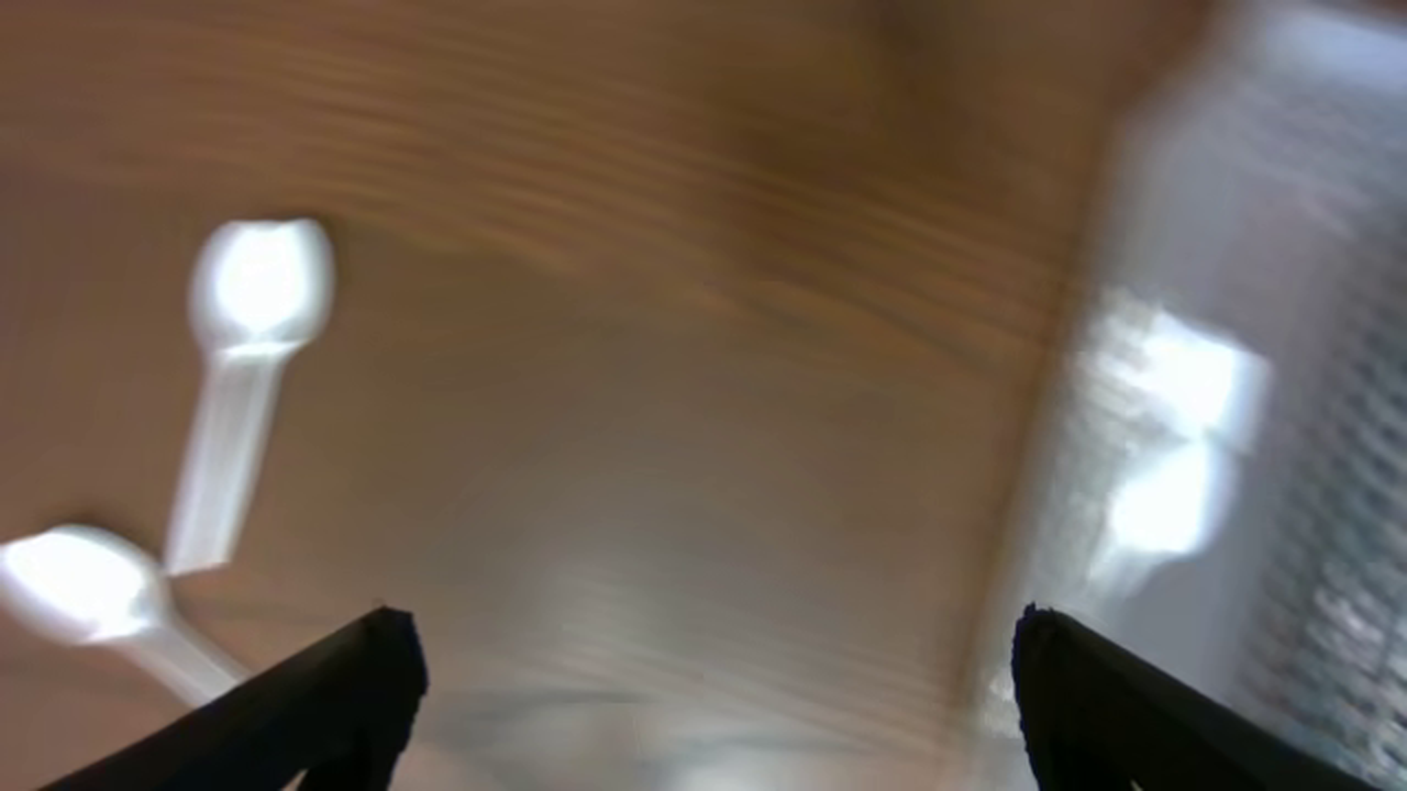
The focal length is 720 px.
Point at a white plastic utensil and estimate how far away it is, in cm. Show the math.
Location: (260, 288)
Opposite edges: (237, 539), (268, 221)
Size in pixels = sqrt((268 - 237)**2 + (539 - 221)**2) = 320 px
Real size ~ 15.3 cm
Distance from the camera = focal length * real size / size in pixels = 720 * 15.3 / 320 = 34.4 cm
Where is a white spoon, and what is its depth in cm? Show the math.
Location: (80, 581)
Opposite edges: (105, 645), (148, 559)
Size in pixels = sqrt((148 - 105)**2 + (645 - 559)**2) = 96 px
Real size ~ 4.7 cm
Distance from the camera = focal length * real size / size in pixels = 720 * 4.7 / 96 = 35.2 cm
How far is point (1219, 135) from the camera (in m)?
0.328
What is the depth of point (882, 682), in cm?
32.9
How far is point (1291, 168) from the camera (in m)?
0.326
